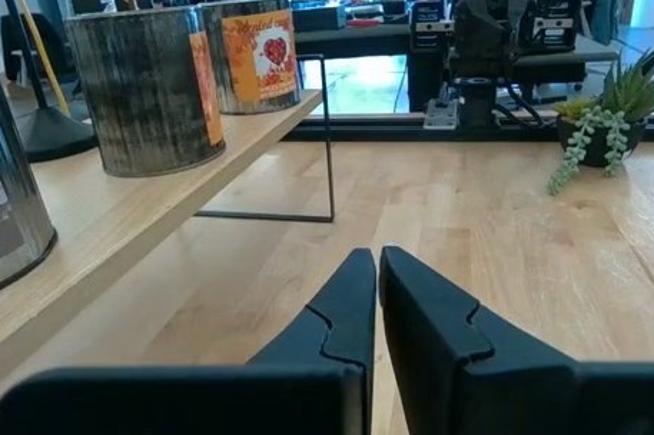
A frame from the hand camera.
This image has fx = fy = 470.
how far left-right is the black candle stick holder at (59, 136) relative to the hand Left by 7.8 inches
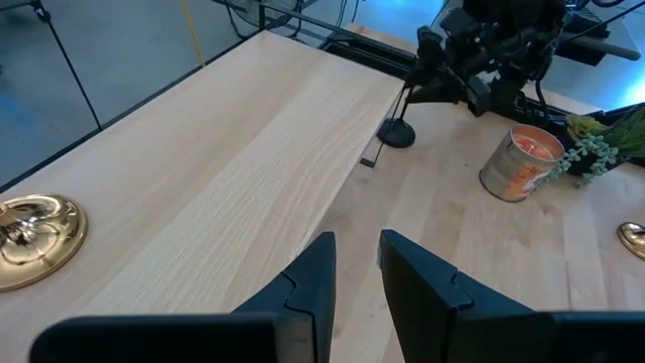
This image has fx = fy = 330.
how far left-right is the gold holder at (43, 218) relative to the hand Left by 7.3 inches
